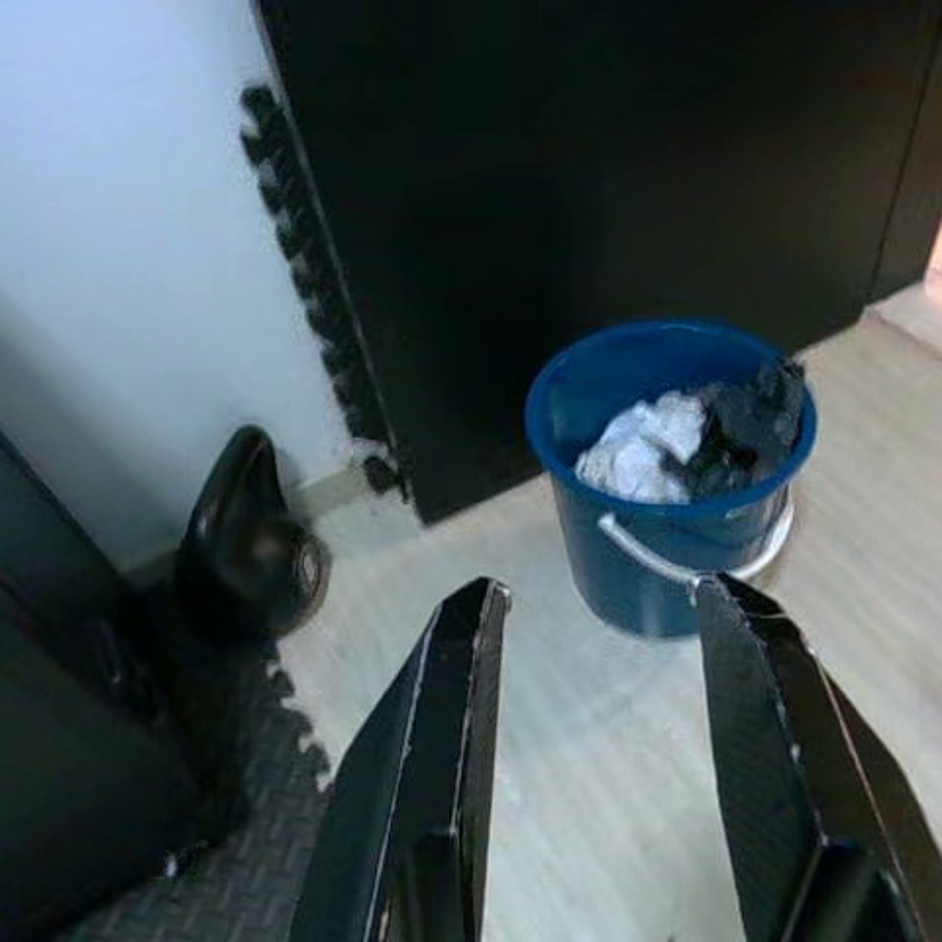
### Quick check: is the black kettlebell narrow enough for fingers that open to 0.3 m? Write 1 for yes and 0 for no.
1

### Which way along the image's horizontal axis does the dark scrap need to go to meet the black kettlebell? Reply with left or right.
Left.

